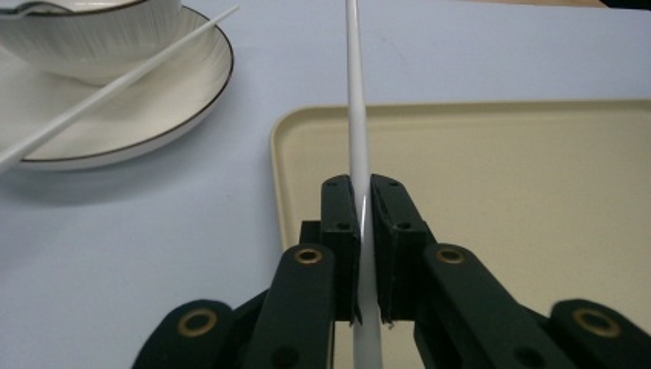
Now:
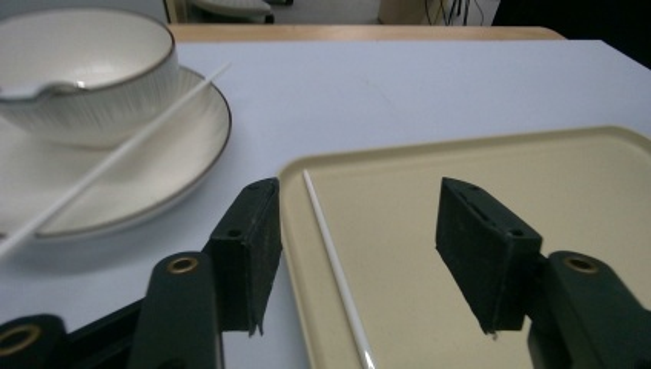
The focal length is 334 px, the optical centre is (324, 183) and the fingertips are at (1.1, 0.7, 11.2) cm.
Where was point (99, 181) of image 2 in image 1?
[93, 114]
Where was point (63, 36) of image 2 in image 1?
out of view
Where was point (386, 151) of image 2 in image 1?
[394, 108]
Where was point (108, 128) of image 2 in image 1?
[103, 60]
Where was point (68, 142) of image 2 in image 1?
[65, 73]
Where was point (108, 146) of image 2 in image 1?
[106, 82]
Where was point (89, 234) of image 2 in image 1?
[76, 163]
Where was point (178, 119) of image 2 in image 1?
[181, 61]
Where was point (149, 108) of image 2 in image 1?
[147, 43]
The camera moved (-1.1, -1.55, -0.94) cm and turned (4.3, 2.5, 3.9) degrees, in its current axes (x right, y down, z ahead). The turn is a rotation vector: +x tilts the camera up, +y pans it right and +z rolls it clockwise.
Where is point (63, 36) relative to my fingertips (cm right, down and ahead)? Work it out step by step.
In image 1: out of view, so can't triangulate
Depth by eye ≈ 23.9 cm
Right of the camera ≈ -18.9 cm
Down from the camera ≈ -10.7 cm
Offset = (right, down, depth) − fingertips = (-18.9, -10.7, 23.9) − (1.1, 0.7, 11.2) = (-20.0, -11.4, 12.7) cm
Between the fingers? no
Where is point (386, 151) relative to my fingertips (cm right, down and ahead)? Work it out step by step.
In image 1: (394, 108)
Lens distortion: small
Corrected for the turn = (394, 108) rotated by (-4.3, -2.5, -3.9) degrees = (374, 130)
Shift in y = 130 − 151 = -21 px
Pixels from centre = 130 − 183 = -53 px
Depth = (focal length × move down − pixels from centre × move ahead) / shift = (334 × (-1.55) − (-53) × (-0.94)) / (-21) = (-517.7 − 49.82) / (-21) = -567.52 / (-21) = 27.0 cm
Right of the camera = (x − centre x) × depth / focal length = (386 − 324) × 27.0 / 334 = 5.0 cm
Down from the camera = (y − centre y) × depth / focal length = (151 − 183) × 27.0 / 334 = -2.6 cm
Offset = (right, down, depth) − fingertips = (5.0, -2.6, 27.0) − (1.1, 0.7, 11.2) = (3.9, -3.3, 15.8) cm
Between the fingers? no
